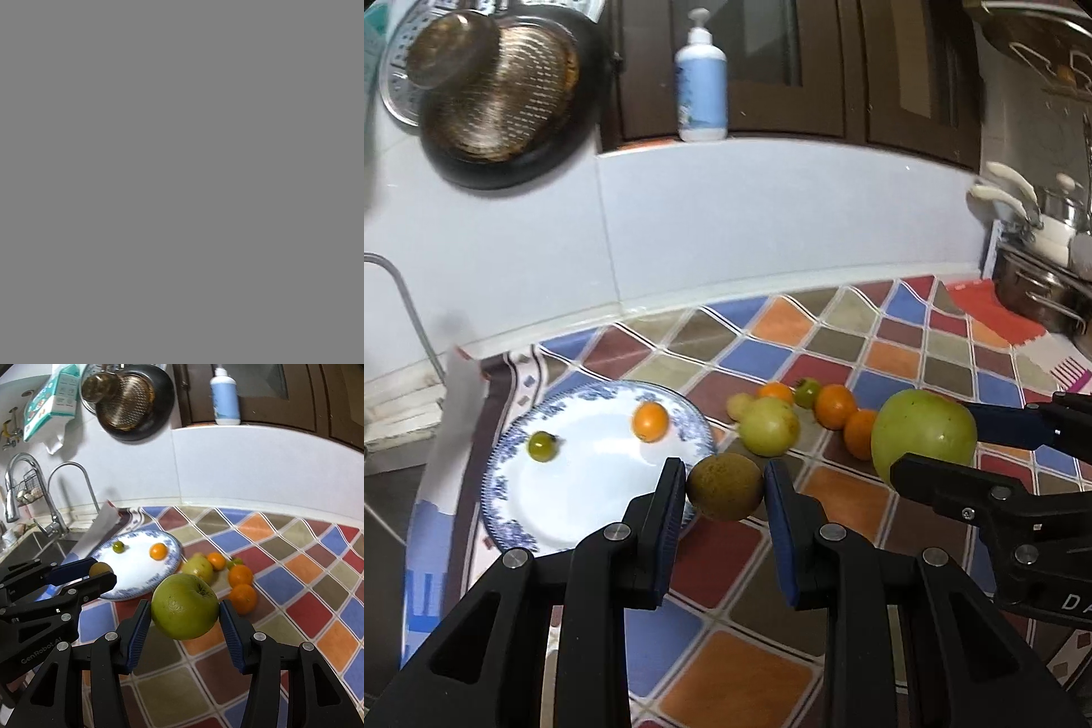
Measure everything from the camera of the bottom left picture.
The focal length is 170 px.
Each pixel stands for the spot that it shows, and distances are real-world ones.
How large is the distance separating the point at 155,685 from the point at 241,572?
202 millimetres

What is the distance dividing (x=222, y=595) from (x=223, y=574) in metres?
0.046

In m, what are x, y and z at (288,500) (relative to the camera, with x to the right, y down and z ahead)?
(0.263, -0.118, 0.363)

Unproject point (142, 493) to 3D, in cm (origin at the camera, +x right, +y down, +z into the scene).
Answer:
(-11.6, -15.7, 49.2)

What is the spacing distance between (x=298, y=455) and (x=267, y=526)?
7.65 inches

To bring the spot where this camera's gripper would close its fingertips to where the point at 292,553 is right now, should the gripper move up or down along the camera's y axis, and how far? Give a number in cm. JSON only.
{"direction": "up", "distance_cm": 3.1}

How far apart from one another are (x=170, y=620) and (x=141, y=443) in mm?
446

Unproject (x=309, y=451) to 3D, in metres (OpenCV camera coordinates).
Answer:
(0.287, -0.224, 0.269)

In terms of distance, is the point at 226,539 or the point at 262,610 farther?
the point at 226,539

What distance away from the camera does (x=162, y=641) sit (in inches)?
8.27

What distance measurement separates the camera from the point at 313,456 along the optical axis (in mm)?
272

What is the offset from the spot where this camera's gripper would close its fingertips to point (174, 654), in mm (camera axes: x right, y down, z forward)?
(-13, 96, 66)

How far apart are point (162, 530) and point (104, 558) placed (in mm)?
166

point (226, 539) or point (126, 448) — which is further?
point (126, 448)

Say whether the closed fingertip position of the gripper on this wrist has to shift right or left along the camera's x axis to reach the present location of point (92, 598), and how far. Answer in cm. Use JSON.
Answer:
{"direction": "left", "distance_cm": 7.8}

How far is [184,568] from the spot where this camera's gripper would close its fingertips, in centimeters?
14.4

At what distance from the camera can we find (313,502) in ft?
1.097

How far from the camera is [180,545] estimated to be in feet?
1.262

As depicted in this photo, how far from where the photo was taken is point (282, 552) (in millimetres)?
321

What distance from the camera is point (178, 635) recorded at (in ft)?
0.340

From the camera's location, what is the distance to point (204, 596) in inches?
4.38

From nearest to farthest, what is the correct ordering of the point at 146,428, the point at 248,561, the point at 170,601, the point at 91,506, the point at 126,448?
the point at 170,601 → the point at 248,561 → the point at 146,428 → the point at 126,448 → the point at 91,506

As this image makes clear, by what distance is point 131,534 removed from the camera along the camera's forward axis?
434 mm

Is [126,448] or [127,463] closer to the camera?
[126,448]

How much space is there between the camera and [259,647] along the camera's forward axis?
6.5cm

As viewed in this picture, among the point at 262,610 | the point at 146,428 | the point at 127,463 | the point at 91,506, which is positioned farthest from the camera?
the point at 91,506

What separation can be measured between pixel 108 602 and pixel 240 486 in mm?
386
